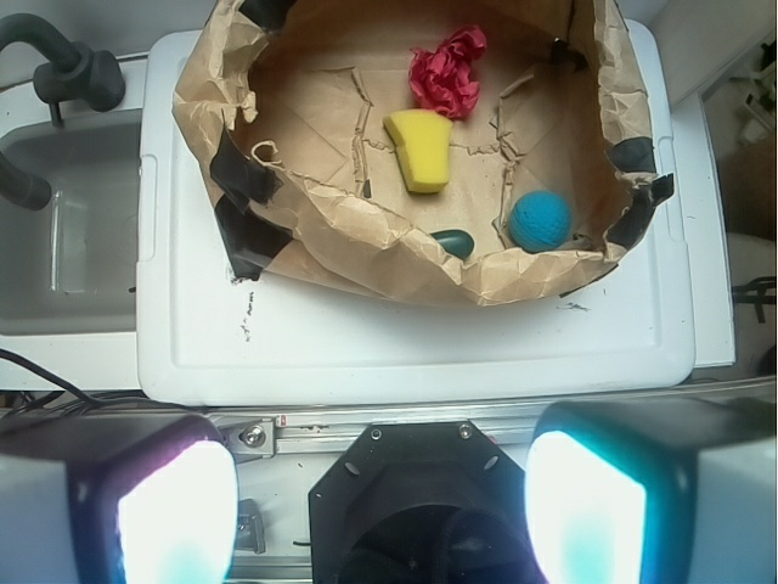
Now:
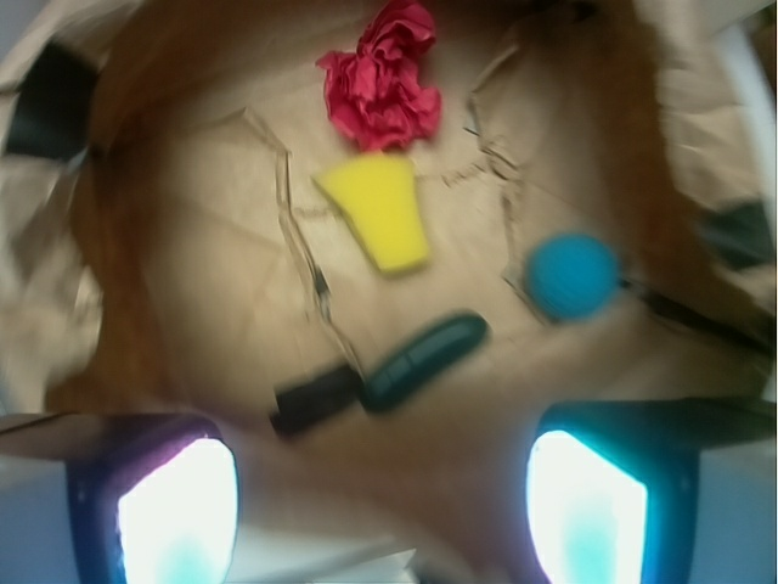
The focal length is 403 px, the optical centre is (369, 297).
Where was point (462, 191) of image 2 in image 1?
[478, 160]
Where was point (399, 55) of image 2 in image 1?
[462, 54]
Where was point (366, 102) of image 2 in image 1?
[435, 75]
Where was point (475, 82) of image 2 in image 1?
[503, 91]
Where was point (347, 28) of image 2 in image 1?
[431, 42]
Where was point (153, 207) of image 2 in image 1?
[271, 110]
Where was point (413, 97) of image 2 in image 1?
[463, 85]
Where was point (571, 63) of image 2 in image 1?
[567, 100]
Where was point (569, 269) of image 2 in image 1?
[537, 208]
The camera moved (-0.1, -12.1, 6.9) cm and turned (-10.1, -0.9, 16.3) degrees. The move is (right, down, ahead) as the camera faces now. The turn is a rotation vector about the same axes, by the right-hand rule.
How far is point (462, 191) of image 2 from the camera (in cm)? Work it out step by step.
Match in image 1: (478, 160)
Lens distortion: small
Without the rotation = (478, 160) rotated by (10.1, 0.9, -16.3) degrees = (437, 45)
Parallax in y = 45 − 191 = -146 px
Pixels from centre = 45 − 297 = -252 px
Depth = (focal length × move down − pixels from centre × move ahead) / parallax = (403 × (-12.1) − (-252) × 6.9) / (-146) = (-4876.3 − (-1738.8)) / (-146) = -3137.5 / (-146) = 21.5 cm
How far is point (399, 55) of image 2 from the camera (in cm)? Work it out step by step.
Match in image 1: (462, 54)
Lens distortion: too large to triangulate
Estimated depth ≈ 16.3 cm
